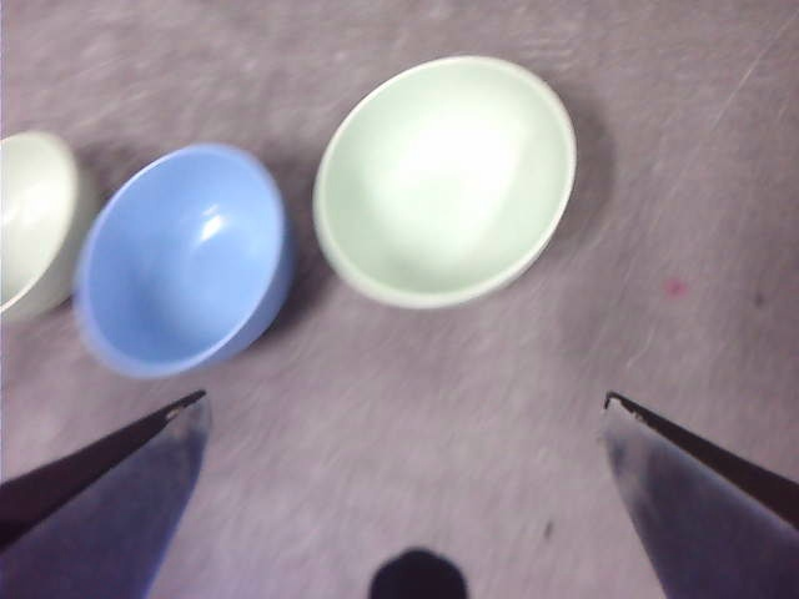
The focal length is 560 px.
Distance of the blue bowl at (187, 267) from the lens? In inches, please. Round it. That's 15 inches.
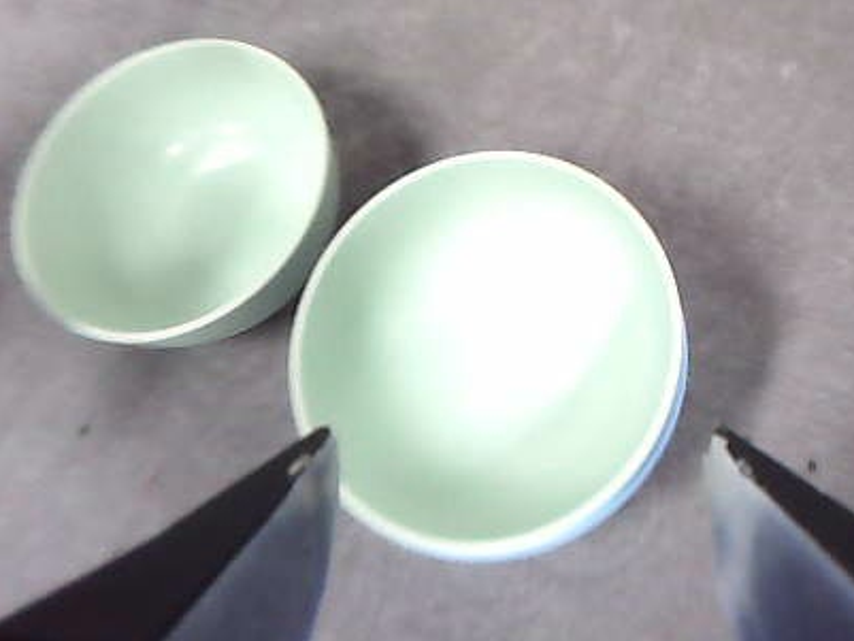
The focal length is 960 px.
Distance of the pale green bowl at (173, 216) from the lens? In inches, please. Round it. That's 17 inches.
